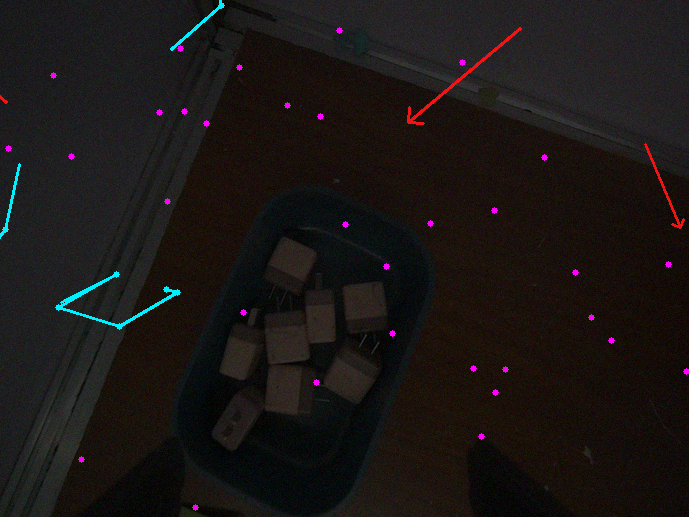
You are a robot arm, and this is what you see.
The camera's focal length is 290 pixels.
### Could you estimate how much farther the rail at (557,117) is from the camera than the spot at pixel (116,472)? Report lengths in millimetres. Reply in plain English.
The distance from the camera to the rail at (557,117) exceeds that to the spot at pixel (116,472) by 126 millimetres.

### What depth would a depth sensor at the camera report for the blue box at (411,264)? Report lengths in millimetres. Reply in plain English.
The blue box at (411,264) sits 286 millimetres from the camera.

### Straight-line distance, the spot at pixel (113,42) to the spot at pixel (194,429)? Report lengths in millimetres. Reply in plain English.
As the crow flies, the spot at pixel (113,42) to the spot at pixel (194,429) is 354 millimetres.

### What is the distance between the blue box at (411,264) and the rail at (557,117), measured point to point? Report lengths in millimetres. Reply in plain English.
A straight line from the blue box at (411,264) to the rail at (557,117) would be 281 millimetres long.

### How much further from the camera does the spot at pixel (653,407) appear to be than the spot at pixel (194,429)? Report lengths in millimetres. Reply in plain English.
Relative to the camera, the spot at pixel (653,407) is deeper than the spot at pixel (194,429) by 83 millimetres.

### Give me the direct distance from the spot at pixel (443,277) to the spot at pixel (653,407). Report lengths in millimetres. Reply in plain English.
The spot at pixel (653,407) lies at a distance from the spot at pixel (443,277) of about 243 millimetres.

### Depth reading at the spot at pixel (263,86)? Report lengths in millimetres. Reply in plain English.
Relative to the camera, the spot at pixel (263,86) sits at a depth of 361 millimetres.

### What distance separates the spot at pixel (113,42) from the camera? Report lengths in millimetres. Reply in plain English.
The photo places the spot at pixel (113,42) at a depth of 274 millimetres.

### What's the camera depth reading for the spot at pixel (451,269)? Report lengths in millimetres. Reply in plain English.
In camera coordinates, the spot at pixel (451,269) has a depth of 332 millimetres.

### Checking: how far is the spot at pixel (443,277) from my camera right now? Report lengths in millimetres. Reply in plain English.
The spot at pixel (443,277) lies at roughly 329 millimetres from the camera.

